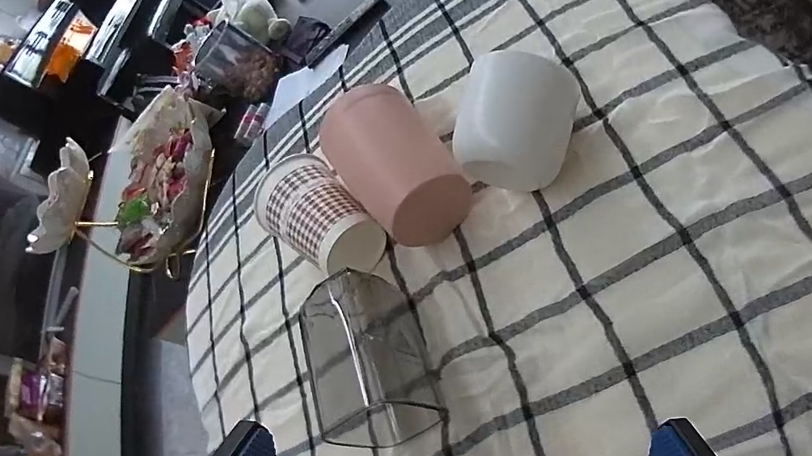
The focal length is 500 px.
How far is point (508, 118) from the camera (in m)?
0.253
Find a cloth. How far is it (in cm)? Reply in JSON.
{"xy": [739, 255], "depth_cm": 21.8}
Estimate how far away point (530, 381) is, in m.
0.265
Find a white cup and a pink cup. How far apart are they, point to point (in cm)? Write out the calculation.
White cup: pixel (519, 99), depth ≈ 25.1 cm
Pink cup: pixel (380, 146), depth ≈ 29.9 cm
Offset in the image plane ≈ 8.2 cm
Depth offset = 29.9 - 25.1 = 4.8 cm
Straight-line distance = sqrt(offset in the image plane^2 + depth offset^2) = sqrt(8.2^2 + 4.8^2) = 9.5 cm
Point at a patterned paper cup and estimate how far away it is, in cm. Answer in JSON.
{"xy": [303, 204], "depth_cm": 33.2}
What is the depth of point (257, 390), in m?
0.397
